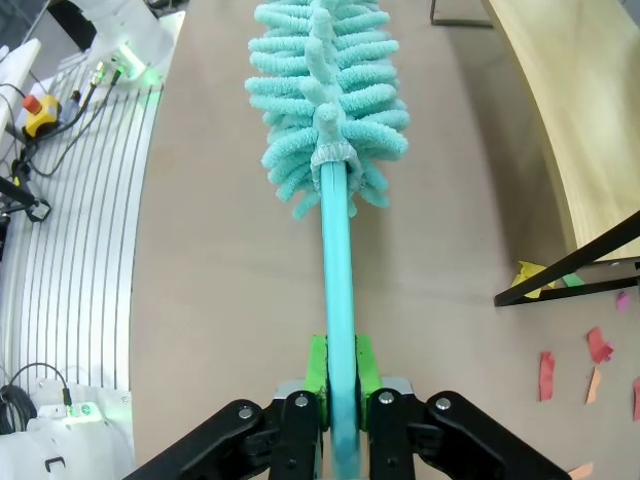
Q1. Please compute the straight-line distance between point <560, 213> and point <612, 442>.
Options: 19.5 cm | 30.2 cm
A1. 30.2 cm

Q2. Please compute the straight-line distance between point <578, 112> and point <549, 452>.
Options: 32.7 cm | 48.7 cm
A2. 32.7 cm

Q3. Please compute the straight-line distance between point <369, 38> and point <550, 21>.
Options: 24.5 cm | 12.4 cm
A3. 24.5 cm

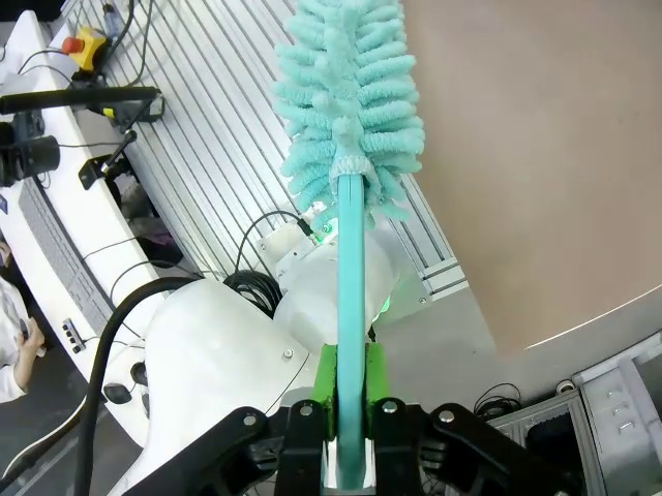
Q4. Please compute the straight-line distance between point <400, 75> and point <133, 96>.
Options: 95.1 cm | 25.8 cm | 182.7 cm | 49.5 cm
A4. 49.5 cm

Q5. Please compute the straight-line distance between point <519, 56> and point <337, 20>.
Options: 30.2 cm | 19.2 cm
A5. 30.2 cm

Q6. Please compute the straight-line distance between point <263, 443> and point <219, 174>.
Options: 62.1 cm | 33.7 cm
A6. 62.1 cm

